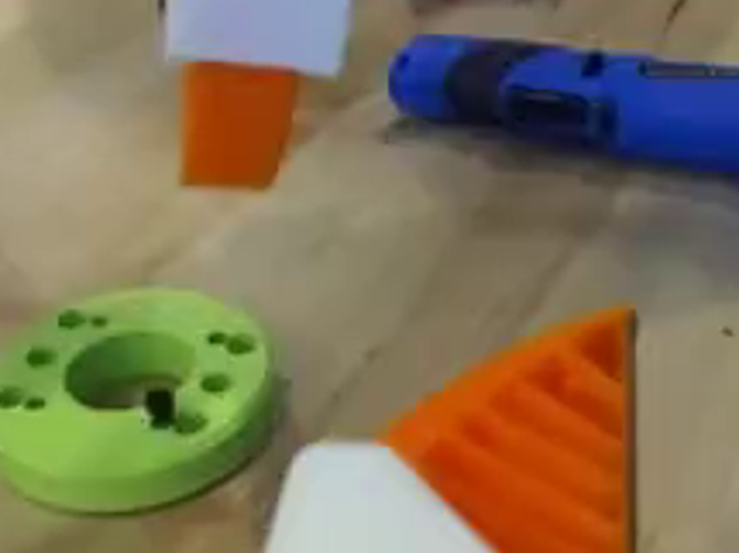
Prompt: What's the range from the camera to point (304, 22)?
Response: about 28.1 cm

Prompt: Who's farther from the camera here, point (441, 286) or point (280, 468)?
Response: point (441, 286)

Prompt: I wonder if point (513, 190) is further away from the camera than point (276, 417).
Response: yes

